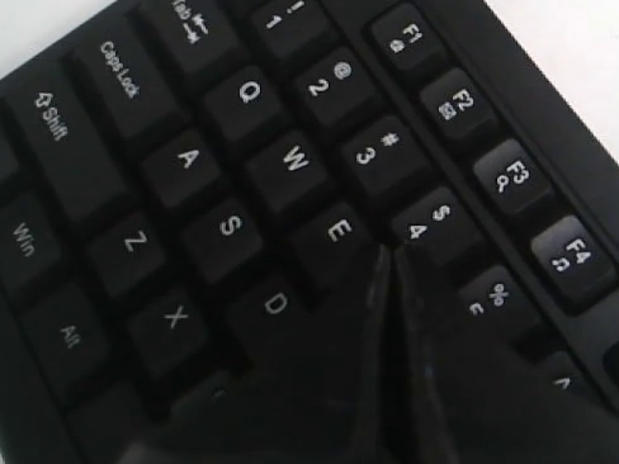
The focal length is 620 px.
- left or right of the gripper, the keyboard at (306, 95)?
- left
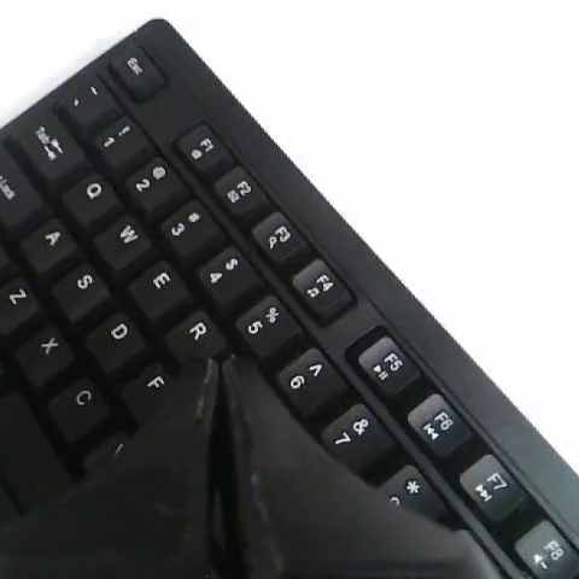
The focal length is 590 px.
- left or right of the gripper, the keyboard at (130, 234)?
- left
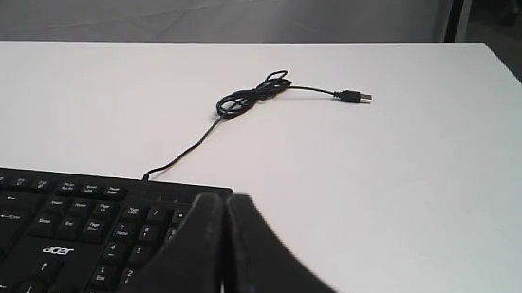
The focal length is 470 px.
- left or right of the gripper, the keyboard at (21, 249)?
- left
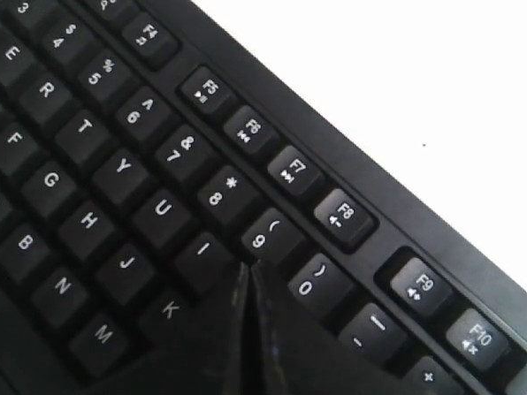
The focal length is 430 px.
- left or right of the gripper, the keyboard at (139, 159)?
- left
